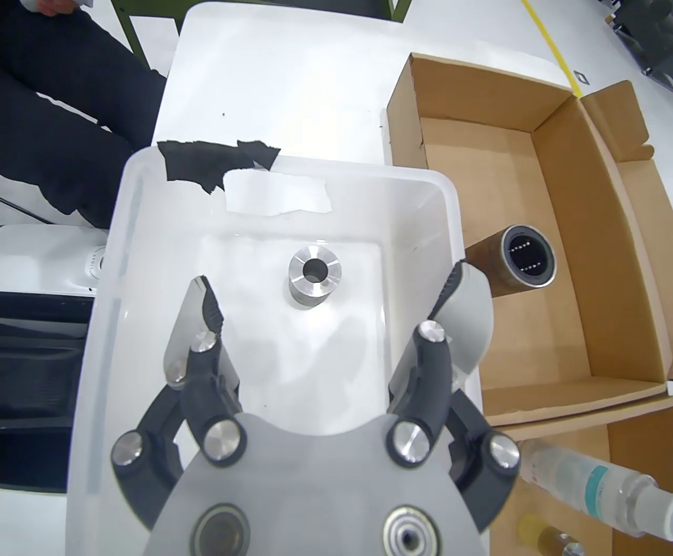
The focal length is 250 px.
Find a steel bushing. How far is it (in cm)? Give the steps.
Location: (315, 288)
Opposite edges: (292, 257), (331, 292)
Size in pixels = sqrt((331 - 292)^2 + (292 - 257)^2) = 52 px
Actual size: about 3.8 cm
Distance = focal length * actual size / size in pixels = 250 * 3.8 / 52 = 18.3 cm
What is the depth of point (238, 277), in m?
0.222
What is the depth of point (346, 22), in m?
0.333
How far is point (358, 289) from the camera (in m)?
0.234
